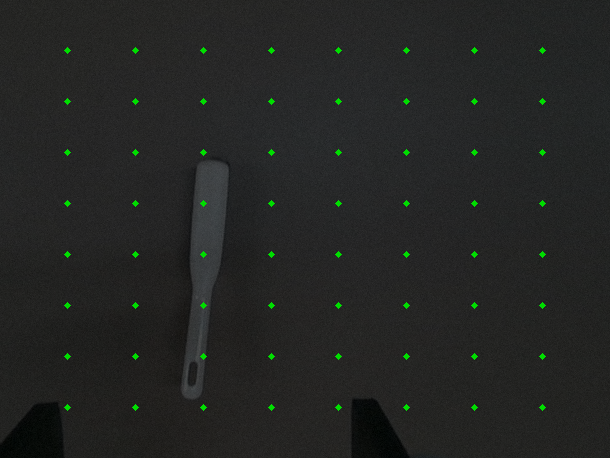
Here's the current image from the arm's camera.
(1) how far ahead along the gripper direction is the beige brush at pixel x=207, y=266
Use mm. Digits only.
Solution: 418
